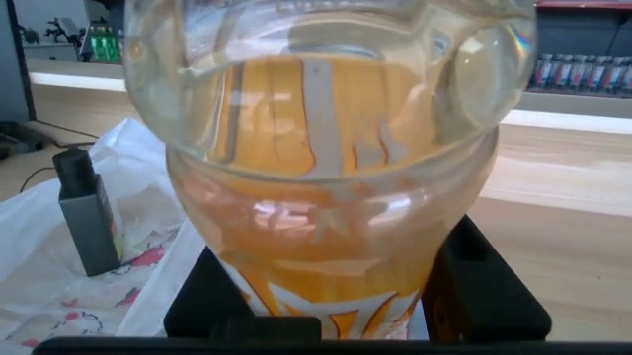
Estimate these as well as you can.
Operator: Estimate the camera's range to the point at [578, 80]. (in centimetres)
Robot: That's 155.9 centimetres.
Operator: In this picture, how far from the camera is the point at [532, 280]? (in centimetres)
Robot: Roughly 38.7 centimetres from the viewpoint.
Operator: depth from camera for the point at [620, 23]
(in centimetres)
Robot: Around 155.9 centimetres.
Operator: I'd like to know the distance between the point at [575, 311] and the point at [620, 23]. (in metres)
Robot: ~1.935 metres
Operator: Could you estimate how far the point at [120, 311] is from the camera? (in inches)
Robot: 12.7 inches.
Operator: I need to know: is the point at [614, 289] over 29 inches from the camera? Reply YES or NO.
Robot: NO
